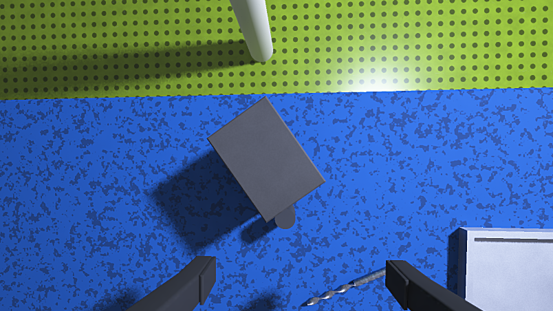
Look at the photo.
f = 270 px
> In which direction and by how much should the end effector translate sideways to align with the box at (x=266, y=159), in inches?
left: 0.8
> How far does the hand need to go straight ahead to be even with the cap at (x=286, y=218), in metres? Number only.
0.045
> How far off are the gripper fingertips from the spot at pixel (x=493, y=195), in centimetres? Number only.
17.6
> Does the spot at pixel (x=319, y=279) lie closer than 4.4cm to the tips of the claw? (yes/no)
No.
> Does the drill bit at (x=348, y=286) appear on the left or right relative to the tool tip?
right
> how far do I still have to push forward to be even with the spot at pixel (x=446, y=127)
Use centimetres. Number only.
7.3
